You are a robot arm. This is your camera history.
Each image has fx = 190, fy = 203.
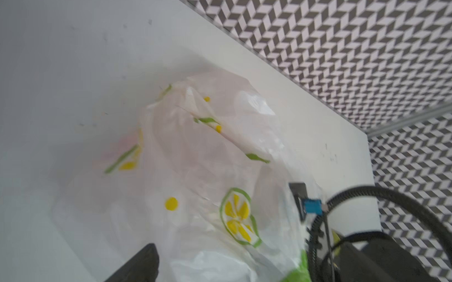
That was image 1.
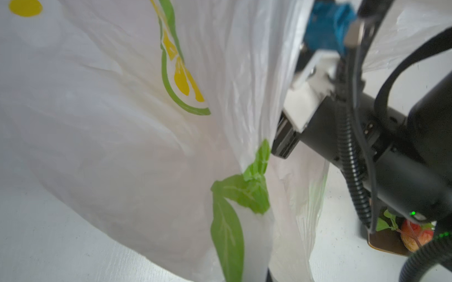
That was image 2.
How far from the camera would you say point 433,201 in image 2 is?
About 109 mm.

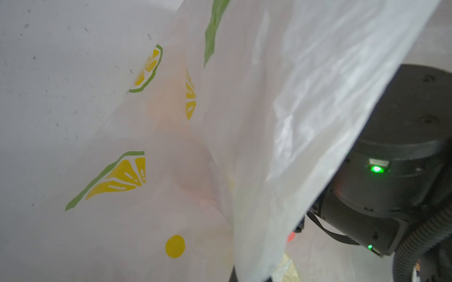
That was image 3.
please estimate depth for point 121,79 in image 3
I'd say 255 mm.

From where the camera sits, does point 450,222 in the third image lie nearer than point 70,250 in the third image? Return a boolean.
True

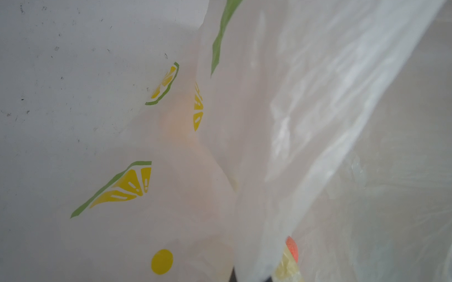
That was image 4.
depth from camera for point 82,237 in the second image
About 189 mm from the camera.

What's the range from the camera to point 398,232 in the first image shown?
I'd say 675 mm.

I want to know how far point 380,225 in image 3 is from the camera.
About 109 mm from the camera.

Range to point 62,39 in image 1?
Somewhere near 295 mm.

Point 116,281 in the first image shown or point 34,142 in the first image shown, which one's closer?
The closer one is point 116,281 in the first image shown.

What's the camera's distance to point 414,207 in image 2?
Depth: 116 mm.

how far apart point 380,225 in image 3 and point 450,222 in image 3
Somewhere around 31 mm.

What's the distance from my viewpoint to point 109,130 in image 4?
Somewhere near 239 mm.

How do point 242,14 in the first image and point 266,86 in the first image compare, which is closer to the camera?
Looks like point 242,14 in the first image.

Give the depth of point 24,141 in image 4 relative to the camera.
209 mm or so.

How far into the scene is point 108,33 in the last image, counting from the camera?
288 mm.

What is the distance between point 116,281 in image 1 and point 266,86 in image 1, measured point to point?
I'd say 544 mm.

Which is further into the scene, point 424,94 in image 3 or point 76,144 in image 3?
My answer is point 76,144 in image 3.

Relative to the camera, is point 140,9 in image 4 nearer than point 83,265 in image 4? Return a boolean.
False

